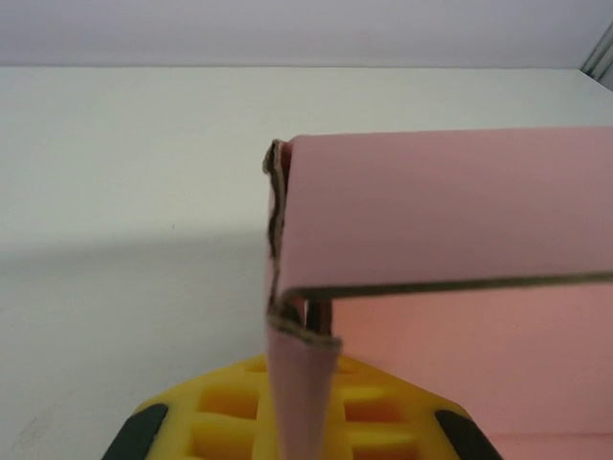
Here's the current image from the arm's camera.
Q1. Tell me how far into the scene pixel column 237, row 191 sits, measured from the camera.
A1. roughly 321 millimetres

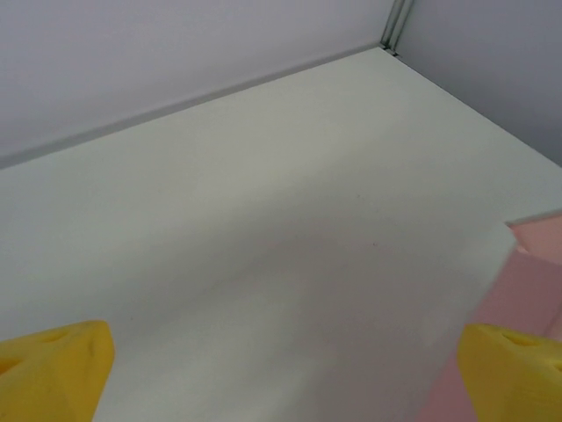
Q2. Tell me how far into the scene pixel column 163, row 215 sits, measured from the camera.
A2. roughly 406 millimetres

